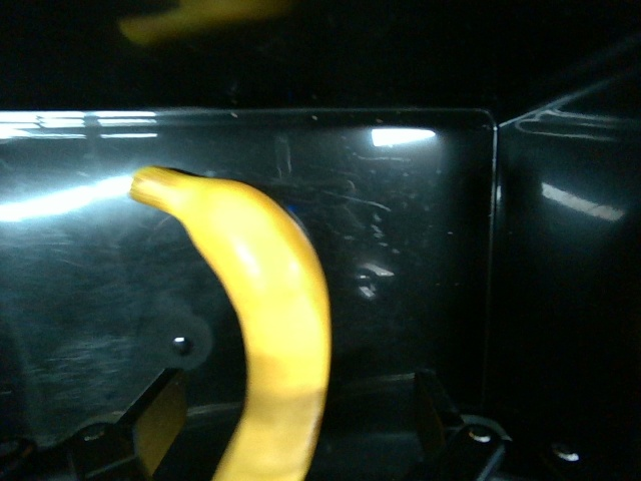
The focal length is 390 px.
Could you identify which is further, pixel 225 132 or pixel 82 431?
pixel 225 132

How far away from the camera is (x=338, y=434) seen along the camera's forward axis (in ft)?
0.635

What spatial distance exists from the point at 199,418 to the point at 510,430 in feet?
0.486

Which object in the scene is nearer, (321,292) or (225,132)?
(321,292)

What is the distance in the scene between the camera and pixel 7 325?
0.179 metres

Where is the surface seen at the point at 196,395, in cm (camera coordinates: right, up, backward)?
(-6.2, -7.3, -18.8)

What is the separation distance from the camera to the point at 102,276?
17.8 cm

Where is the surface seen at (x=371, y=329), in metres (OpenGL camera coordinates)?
(0.023, -0.041, -0.187)

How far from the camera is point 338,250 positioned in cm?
18.1

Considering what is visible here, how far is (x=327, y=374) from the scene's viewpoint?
0.150m

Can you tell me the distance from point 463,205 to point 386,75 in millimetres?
73

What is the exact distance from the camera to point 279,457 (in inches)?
5.90

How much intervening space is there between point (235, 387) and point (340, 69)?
0.488 ft

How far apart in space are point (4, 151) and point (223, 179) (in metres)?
0.101

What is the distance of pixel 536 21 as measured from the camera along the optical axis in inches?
4.15

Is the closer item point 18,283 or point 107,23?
point 107,23

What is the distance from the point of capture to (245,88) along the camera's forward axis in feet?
0.500

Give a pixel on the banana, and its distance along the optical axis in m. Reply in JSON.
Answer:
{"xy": [271, 300], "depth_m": 0.142}
